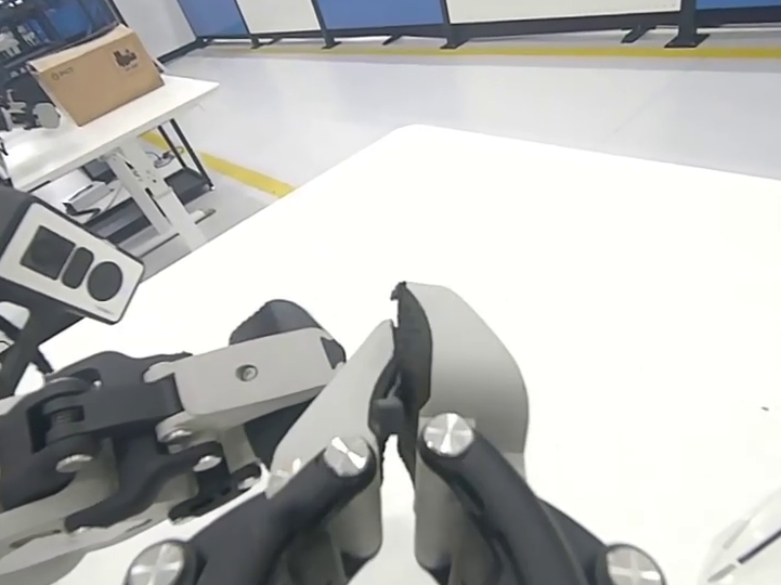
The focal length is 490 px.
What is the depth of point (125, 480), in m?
0.140
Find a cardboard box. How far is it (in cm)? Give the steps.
Location: (94, 77)
Opposite edges: (50, 96), (146, 50)
Apparent span = sqrt((146 - 50)**2 + (96 - 50)**2) = 106 px
Real span ~ 30.2 cm
Depth = focal length * real span / apparent span = 490 * 30.2 / 106 = 139.6 cm
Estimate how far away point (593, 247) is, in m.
0.402
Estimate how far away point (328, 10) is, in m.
3.342
